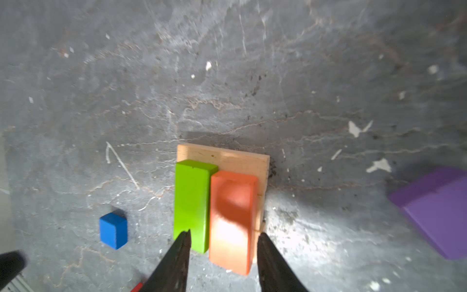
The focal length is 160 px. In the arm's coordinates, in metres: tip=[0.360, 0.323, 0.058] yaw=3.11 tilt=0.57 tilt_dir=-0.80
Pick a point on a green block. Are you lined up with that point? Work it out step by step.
Green block: at (193, 172)
Going straight down, the gripper lands at: (231, 226)
Error right in the image: about -0.028 m
Error up in the image: about 0.031 m
Image right, in the arm's axes = (cos(yaw), sin(yaw)) = (cos(3.11), sin(3.11)) = (-1.000, 0.032)
Image up, in the arm's axes = (-sin(yaw), cos(yaw)) = (-0.032, -1.000)
Move = error right * image right + error up * image up = -0.028 * (-1.000, 0.032) + 0.031 * (-0.032, -1.000) = (0.027, -0.032) m
Goal = tip + move = (0.360, 0.323) + (0.027, -0.032) = (0.387, 0.291) m
Length of the move = sqrt(0.027^2 + (-0.032)^2) = 0.042 m
Lined up (within 0.02 m)? 0.042 >= 0.02, so no
